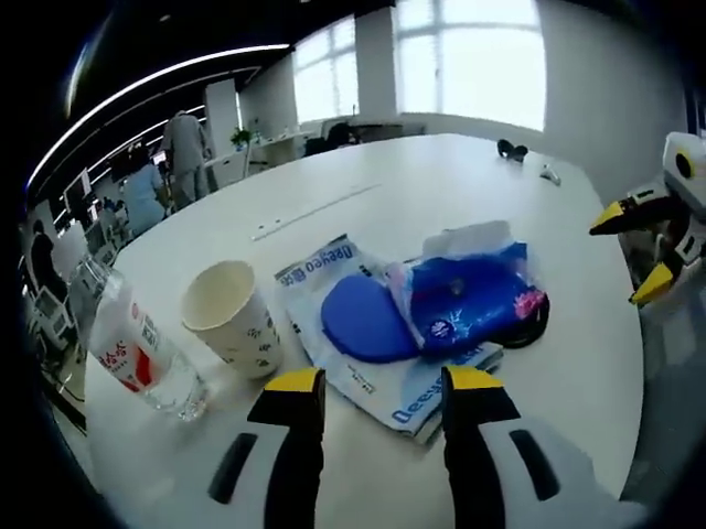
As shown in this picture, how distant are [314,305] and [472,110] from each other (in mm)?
2532

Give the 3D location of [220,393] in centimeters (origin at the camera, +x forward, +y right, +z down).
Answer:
(15.1, -13.6, 10.7)

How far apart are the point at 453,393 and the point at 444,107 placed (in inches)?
108.22

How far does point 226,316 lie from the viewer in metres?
0.164

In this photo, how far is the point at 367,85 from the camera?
91.45 inches

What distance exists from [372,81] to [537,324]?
3.247m

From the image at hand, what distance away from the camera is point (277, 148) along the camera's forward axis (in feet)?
9.454

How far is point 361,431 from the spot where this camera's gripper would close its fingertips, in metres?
0.061

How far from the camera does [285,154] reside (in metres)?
2.861

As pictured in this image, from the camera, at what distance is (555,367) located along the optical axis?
5.86 inches

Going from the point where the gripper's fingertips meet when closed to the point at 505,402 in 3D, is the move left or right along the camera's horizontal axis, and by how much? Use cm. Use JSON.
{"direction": "right", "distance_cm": 5.1}

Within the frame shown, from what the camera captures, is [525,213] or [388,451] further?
[525,213]

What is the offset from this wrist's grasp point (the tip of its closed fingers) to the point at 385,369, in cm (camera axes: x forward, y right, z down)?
(4.3, 1.0, 2.4)

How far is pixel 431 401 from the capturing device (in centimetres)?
12.8

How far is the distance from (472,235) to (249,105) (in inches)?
264.99

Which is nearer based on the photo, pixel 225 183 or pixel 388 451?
pixel 388 451

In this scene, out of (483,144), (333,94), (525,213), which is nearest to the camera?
(525,213)

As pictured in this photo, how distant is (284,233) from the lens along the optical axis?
364 millimetres

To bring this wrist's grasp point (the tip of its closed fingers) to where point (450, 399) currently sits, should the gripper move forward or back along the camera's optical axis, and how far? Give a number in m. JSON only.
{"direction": "back", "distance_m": 0.049}

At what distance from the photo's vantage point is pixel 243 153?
2344mm

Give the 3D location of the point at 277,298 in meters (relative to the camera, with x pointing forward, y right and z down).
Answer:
(0.244, -0.109, 0.029)

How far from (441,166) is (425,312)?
614mm

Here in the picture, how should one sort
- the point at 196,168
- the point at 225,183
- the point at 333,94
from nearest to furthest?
the point at 196,168 < the point at 225,183 < the point at 333,94

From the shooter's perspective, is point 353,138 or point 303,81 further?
point 303,81

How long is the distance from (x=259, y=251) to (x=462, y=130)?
96.28 inches

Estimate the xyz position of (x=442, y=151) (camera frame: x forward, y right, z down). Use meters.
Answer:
(0.884, 0.292, -0.520)

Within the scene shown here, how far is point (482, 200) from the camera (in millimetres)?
430
